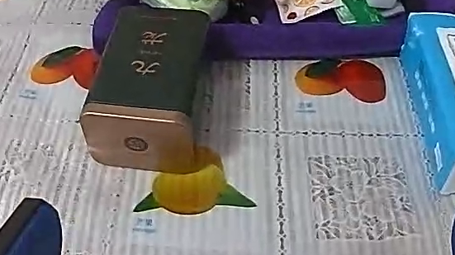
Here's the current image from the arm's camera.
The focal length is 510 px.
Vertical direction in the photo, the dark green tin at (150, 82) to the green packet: up.
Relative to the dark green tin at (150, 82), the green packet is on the right in the image.
